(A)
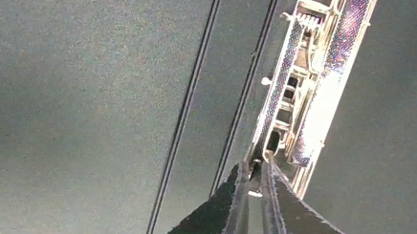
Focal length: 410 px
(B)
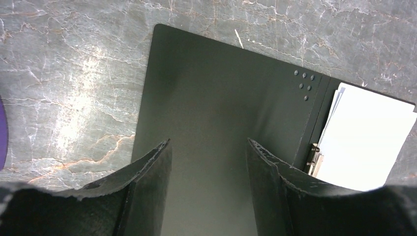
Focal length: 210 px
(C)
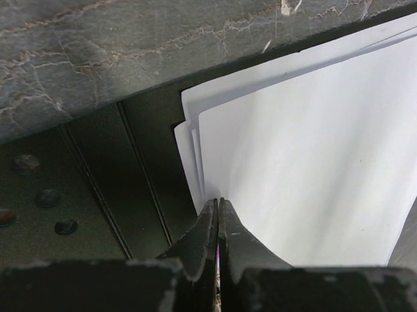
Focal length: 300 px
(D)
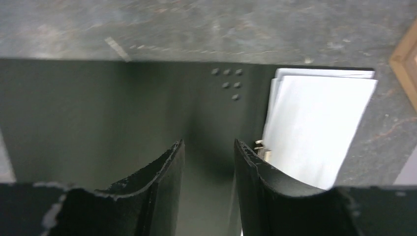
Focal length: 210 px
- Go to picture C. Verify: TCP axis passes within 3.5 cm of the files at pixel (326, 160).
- No
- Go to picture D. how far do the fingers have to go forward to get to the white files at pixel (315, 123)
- 12.9 cm
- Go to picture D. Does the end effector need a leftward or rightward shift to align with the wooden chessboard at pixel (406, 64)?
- Right
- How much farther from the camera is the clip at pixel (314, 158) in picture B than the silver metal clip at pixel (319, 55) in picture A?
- 18.9 cm
